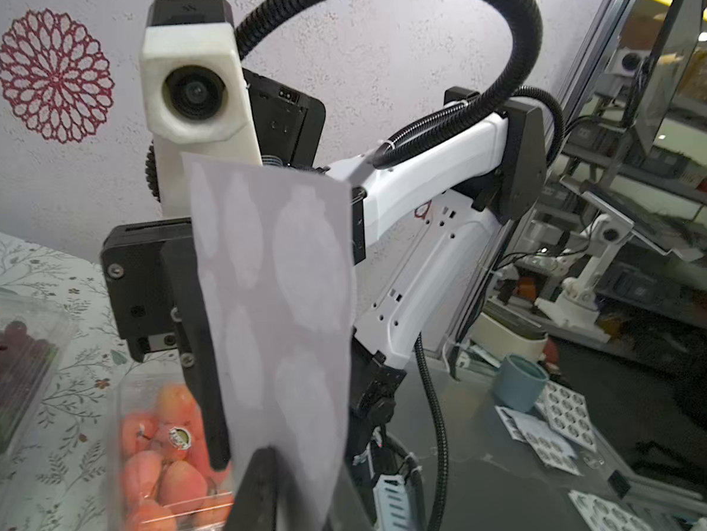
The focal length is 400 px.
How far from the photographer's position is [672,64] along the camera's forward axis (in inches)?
24.75

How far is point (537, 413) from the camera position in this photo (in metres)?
0.809

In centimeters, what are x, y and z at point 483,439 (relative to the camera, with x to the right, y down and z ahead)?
(20.0, 25.7, 68.0)

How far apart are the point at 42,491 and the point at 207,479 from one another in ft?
0.484

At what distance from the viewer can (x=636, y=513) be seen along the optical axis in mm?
669

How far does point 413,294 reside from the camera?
42.9cm

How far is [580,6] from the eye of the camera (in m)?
0.652

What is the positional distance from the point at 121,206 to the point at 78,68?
0.235 metres

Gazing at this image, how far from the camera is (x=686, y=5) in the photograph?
537mm

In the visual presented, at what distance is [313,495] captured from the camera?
0.243 ft

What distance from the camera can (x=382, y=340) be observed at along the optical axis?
0.435 m

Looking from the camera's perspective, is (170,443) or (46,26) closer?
(170,443)

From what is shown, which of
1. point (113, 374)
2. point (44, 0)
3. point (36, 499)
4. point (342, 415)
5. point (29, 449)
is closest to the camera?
point (342, 415)

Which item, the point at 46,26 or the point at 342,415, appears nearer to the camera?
the point at 342,415

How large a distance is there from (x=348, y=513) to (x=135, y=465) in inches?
14.68

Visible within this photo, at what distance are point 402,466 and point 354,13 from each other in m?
0.635

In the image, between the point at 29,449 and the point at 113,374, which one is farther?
the point at 113,374

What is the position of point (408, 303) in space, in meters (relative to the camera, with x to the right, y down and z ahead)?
(0.053, 0.036, 0.430)

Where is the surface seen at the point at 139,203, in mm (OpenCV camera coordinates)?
(-411, -111, 705)

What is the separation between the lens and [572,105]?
686mm

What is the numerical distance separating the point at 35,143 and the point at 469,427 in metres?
0.893

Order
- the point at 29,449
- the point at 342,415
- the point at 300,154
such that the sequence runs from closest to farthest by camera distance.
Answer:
1. the point at 342,415
2. the point at 300,154
3. the point at 29,449

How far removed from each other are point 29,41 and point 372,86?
594 mm
